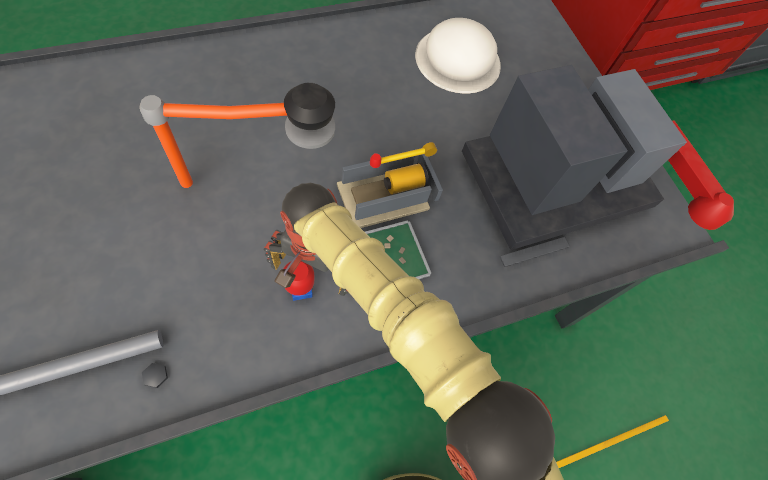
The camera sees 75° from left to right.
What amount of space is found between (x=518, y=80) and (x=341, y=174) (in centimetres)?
57.0

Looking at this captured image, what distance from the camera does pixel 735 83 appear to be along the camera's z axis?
3.183m

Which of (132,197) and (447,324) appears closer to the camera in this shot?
(447,324)

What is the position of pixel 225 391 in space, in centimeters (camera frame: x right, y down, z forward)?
(-38.3, 36.6, 120.7)

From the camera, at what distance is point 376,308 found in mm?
579

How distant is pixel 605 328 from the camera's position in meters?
2.347

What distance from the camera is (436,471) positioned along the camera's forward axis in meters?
1.995

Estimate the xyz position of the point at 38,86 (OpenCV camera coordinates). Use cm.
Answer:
(-105.5, -46.9, 152.6)

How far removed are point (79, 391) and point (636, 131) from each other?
151.3cm

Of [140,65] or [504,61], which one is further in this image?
[504,61]

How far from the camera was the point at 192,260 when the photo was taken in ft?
4.398

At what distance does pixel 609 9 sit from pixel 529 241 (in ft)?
5.262

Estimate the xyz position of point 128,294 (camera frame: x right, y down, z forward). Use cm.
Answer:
(-65.6, 14.0, 128.2)

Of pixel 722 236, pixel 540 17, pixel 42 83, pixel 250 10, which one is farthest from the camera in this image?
pixel 250 10

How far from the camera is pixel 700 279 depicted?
2522mm

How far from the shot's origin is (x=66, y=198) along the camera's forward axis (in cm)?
137.7

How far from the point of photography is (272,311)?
1.305 metres

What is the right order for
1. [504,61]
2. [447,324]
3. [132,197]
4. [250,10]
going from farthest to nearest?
[250,10] → [504,61] → [132,197] → [447,324]

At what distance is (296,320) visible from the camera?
1302mm

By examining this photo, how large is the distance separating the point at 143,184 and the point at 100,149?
0.180 metres

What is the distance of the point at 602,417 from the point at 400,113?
1.573 metres

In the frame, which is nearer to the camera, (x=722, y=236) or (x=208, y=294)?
(x=208, y=294)

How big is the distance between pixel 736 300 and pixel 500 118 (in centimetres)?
192.6
